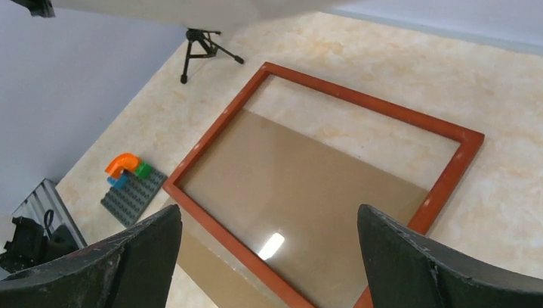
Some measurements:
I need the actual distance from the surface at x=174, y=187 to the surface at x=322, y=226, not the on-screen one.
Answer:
305 millimeters
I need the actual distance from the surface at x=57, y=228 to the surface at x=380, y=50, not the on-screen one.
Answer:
786 millimeters
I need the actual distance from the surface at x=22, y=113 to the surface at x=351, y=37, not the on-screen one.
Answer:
779 millimeters
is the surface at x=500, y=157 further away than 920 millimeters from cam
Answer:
nope
